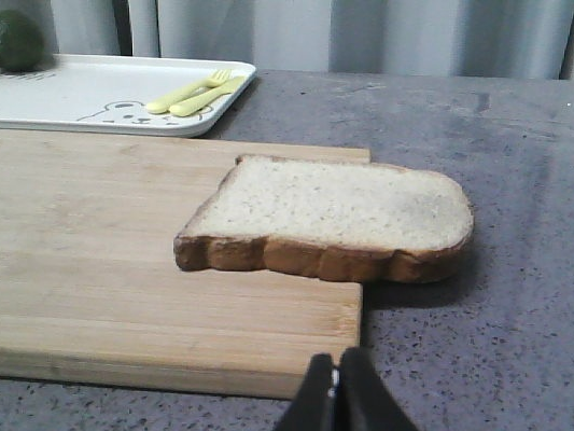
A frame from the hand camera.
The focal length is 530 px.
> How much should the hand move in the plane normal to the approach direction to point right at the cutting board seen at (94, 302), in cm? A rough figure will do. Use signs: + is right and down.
-11, 3
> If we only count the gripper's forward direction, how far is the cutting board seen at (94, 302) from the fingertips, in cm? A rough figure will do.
11
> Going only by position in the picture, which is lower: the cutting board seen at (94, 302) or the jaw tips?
the jaw tips
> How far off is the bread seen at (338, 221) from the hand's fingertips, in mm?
153
